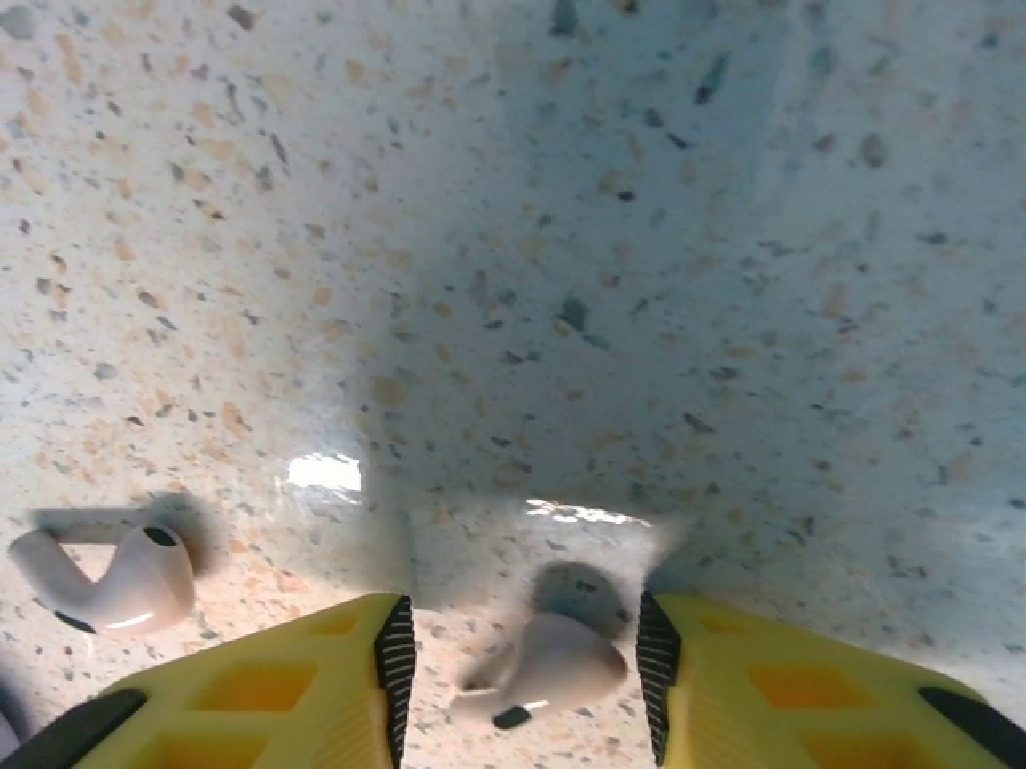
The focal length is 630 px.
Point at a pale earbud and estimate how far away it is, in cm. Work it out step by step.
Location: (145, 593)
Opposite edges: (32, 585), (192, 578)
Size in the image = √((192 − 32)² + (585 − 578)²) = 160 px
True size ≈ 2.5 cm
Depth = focal length × true size ÷ size in the image = 630 × 2.5 ÷ 160 = 9.8 cm
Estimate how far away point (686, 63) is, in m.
0.063
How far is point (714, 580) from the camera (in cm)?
8.9
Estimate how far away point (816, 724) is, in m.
0.056
